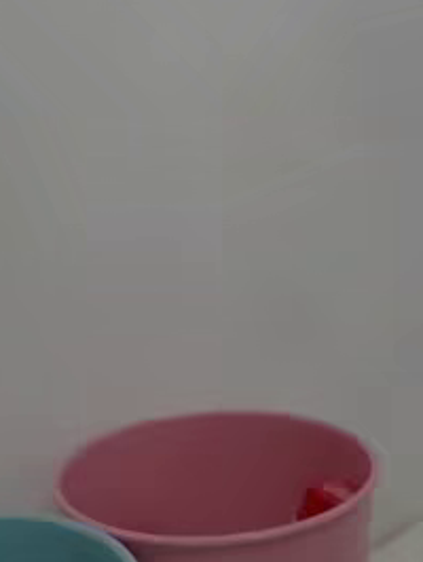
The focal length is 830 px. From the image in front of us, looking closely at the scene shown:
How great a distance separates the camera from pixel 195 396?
1.927ft

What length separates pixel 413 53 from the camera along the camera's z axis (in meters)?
0.716

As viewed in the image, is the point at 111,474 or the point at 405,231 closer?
the point at 111,474

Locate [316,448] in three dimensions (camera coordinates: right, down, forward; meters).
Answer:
(0.059, 0.095, 0.461)

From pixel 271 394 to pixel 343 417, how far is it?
98 millimetres

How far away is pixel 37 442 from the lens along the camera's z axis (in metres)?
0.500

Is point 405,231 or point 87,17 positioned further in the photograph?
point 405,231

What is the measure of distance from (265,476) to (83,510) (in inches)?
4.44

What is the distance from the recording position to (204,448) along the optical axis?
489mm

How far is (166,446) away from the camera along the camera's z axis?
0.485 m

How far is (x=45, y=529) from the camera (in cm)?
36.0

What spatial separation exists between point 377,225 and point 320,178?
3.33 inches

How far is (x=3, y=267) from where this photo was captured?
1.564 ft

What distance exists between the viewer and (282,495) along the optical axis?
1.569ft

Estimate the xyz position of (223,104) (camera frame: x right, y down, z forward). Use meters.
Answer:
(0.007, -0.117, 0.581)

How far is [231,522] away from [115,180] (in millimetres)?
222

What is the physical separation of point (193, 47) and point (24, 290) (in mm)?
195

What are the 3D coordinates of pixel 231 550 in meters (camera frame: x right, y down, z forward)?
(0.009, 0.113, 0.337)

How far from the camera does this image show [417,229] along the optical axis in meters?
0.757

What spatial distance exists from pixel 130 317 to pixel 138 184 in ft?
0.279
